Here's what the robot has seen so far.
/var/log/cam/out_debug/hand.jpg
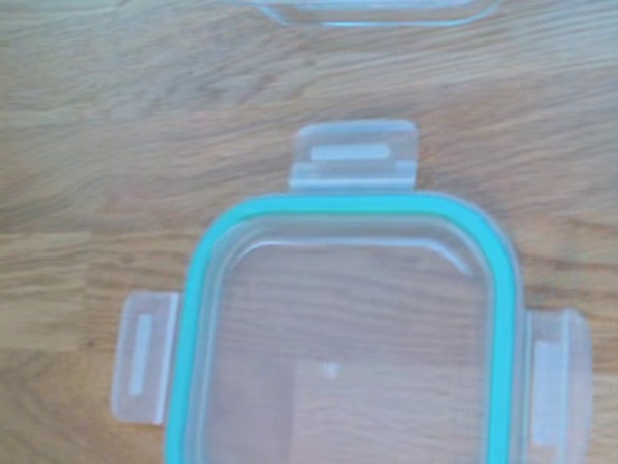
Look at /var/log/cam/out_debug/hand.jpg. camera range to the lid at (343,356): 0.24 m
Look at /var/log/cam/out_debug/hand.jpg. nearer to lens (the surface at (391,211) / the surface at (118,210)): the surface at (391,211)
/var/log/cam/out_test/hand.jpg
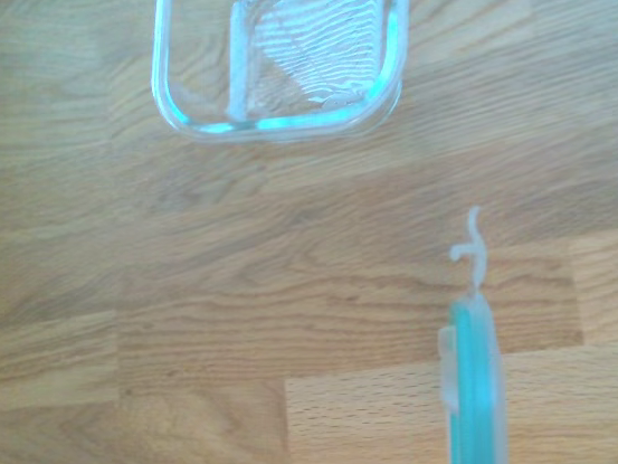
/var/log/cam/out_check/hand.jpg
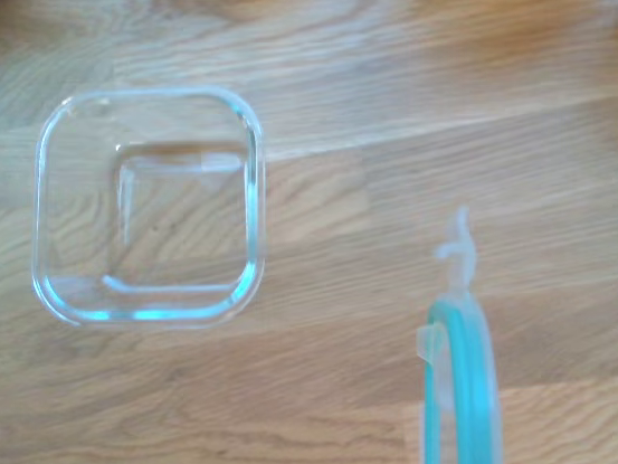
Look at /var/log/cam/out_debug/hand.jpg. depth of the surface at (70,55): 0.32 m
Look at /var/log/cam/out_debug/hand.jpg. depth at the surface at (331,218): 0.25 m
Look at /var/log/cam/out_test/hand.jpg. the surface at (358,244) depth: 0.35 m
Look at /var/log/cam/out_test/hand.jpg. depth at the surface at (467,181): 0.33 m
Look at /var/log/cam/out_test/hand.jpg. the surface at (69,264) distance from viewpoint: 0.41 m
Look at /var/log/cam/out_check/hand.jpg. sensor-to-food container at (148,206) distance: 0.43 m
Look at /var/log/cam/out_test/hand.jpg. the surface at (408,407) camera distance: 0.32 m
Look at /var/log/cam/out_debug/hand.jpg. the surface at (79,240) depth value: 0.30 m
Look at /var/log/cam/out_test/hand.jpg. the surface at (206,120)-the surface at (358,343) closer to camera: the surface at (358,343)
